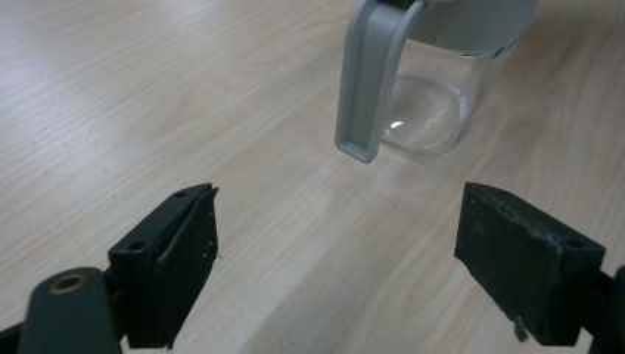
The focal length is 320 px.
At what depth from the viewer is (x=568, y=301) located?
64 mm

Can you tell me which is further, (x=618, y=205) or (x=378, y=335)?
(x=618, y=205)

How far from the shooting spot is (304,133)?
20.3 cm

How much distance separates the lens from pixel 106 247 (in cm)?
15.7

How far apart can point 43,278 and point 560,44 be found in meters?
0.383

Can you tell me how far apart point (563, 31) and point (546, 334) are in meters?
0.311

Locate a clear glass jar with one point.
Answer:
(434, 111)

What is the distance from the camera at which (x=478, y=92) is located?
224 mm

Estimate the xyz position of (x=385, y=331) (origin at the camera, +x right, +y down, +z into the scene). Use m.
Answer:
(0.030, 0.063, 0.131)

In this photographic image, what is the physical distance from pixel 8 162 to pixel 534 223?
26.3 centimetres

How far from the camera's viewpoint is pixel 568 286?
0.206ft

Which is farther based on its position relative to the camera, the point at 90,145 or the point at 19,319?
the point at 90,145

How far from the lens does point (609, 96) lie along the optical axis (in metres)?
0.219

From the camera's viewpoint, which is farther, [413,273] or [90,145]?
[90,145]

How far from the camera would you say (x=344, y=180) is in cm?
18.0

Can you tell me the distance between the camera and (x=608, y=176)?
177mm

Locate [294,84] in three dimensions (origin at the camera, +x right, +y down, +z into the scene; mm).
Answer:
(-14, -68, 234)

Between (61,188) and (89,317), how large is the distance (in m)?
0.167
